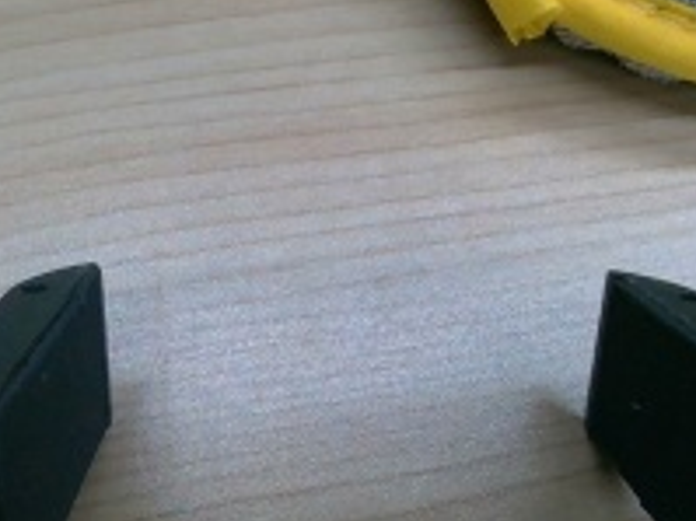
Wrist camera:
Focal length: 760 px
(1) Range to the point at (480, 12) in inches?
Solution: 6.0 inches
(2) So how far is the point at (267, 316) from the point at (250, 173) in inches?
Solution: 1.1 inches
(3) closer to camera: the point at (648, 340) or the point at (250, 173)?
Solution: the point at (648, 340)
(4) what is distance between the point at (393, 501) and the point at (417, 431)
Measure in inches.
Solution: 0.4 inches
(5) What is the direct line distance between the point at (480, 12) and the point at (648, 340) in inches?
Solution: 3.5 inches
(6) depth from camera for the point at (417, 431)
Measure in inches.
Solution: 4.3 inches
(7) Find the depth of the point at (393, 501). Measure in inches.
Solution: 4.1 inches
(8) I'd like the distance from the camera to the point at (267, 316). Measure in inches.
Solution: 4.5 inches
